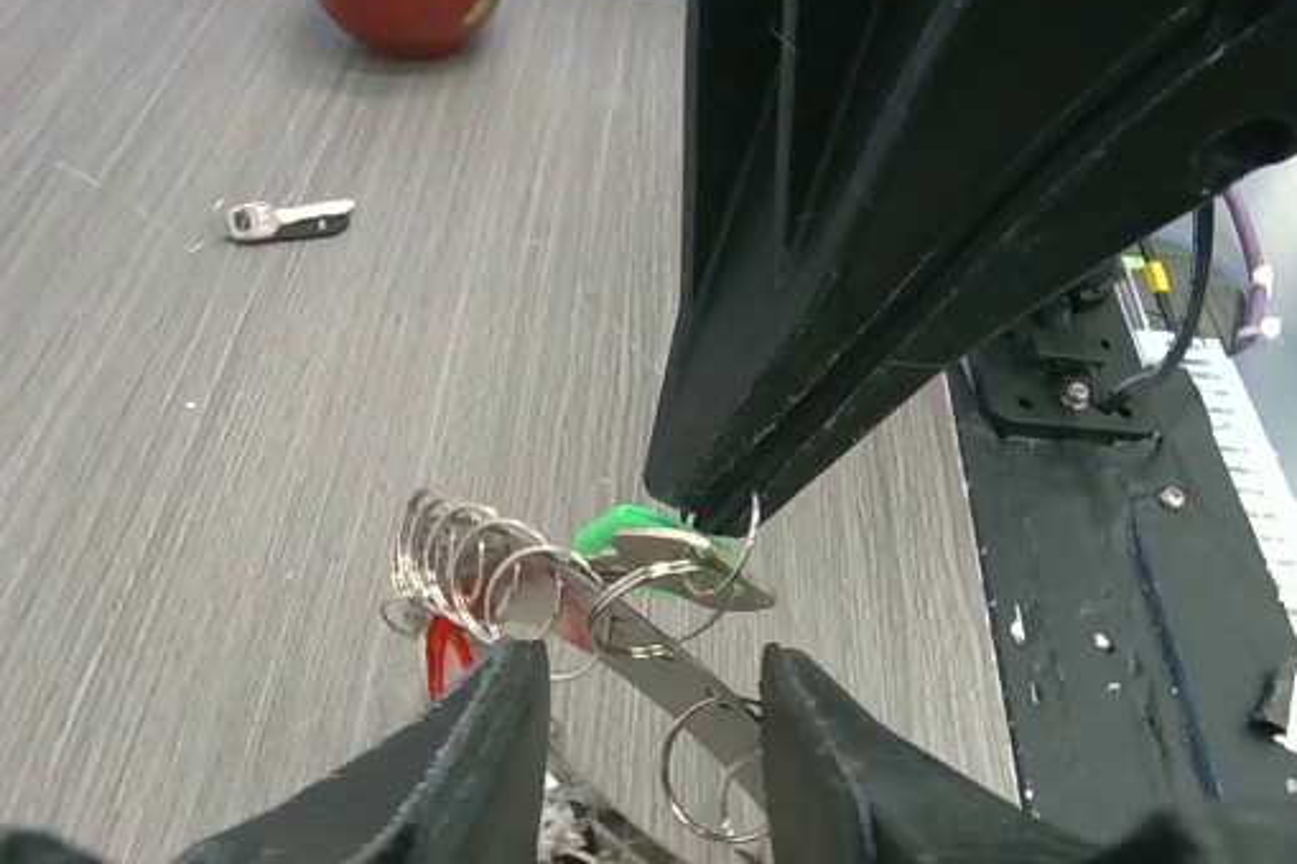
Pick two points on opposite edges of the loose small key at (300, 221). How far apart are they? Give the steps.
Physical size ≈ 5.2 cm
Opposite edges: (225, 223), (349, 220)
Apparent size = √((349 − 225)² + (223 − 220)²) = 124 px
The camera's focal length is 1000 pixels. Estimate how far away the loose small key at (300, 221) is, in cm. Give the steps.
Depth = focal length × physical size ÷ apparent size = 1000 × 5.2 ÷ 124 = 41.9 cm
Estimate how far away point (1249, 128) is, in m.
0.095
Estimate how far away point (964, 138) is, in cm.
9.7
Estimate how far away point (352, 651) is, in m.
0.309
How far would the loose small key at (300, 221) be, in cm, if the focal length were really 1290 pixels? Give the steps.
Depth = focal length × physical size ÷ apparent size = 1290 × 5.2 ÷ 124 = 54.1 cm
